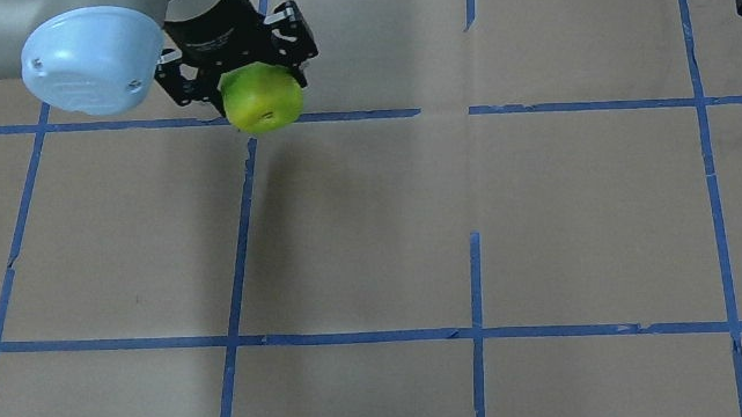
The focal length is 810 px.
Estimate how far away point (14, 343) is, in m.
0.804
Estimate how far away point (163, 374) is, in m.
0.783
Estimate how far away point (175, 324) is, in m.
0.803
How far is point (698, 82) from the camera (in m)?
0.881
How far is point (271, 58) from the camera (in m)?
0.755
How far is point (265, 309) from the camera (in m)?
0.805
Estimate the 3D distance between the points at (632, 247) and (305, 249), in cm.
33.2
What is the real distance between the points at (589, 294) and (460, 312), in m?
0.129
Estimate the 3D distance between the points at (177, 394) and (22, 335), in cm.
17.5
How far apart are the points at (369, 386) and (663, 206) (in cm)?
34.3
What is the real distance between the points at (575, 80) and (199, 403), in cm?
50.7
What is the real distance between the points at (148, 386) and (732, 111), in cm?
65.5
